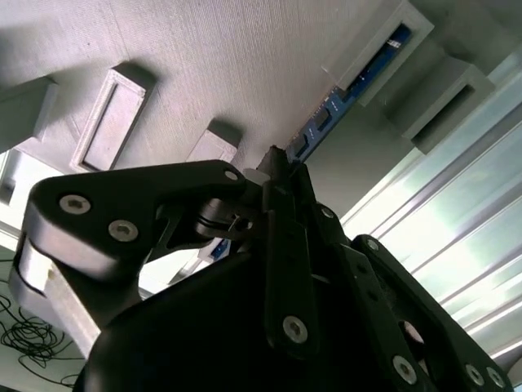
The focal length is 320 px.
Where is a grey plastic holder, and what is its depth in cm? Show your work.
Pixel: (446, 97)
Edges: (421, 83), (461, 123)
Apparent size = sqrt((461 - 421)^2 + (123 - 83)^2) = 57 px
Physical size ≈ 2.4 cm
Distance = focal length * physical size / apparent size = 320 * 2.4 / 57 = 13.5 cm
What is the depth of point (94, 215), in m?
0.072
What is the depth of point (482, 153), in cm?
16.7
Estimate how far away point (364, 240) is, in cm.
11.8
